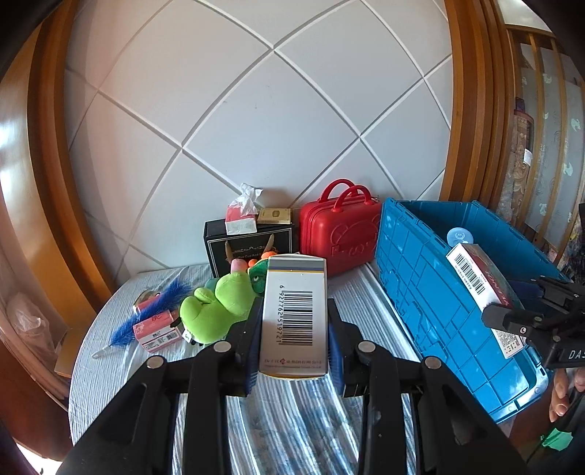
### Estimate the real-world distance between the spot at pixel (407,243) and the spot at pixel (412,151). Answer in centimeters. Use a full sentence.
The spot at pixel (407,243) and the spot at pixel (412,151) are 53.8 centimeters apart.

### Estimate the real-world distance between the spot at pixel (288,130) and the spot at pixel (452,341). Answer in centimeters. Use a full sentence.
The spot at pixel (288,130) and the spot at pixel (452,341) are 69.6 centimeters apart.

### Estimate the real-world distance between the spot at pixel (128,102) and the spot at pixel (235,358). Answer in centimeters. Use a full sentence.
The spot at pixel (128,102) and the spot at pixel (235,358) are 78.1 centimeters apart.

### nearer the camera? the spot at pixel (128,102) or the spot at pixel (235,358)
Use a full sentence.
When the spot at pixel (128,102) and the spot at pixel (235,358) are compared by distance to the camera, the closer is the spot at pixel (235,358).

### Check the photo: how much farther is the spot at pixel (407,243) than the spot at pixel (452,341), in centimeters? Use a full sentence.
Behind the spot at pixel (452,341), at a greater camera distance, sits the spot at pixel (407,243), by 15.5 centimeters.

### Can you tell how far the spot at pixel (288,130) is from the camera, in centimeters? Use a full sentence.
Looking through the camera, the spot at pixel (288,130) is about 63.6 centimeters away.

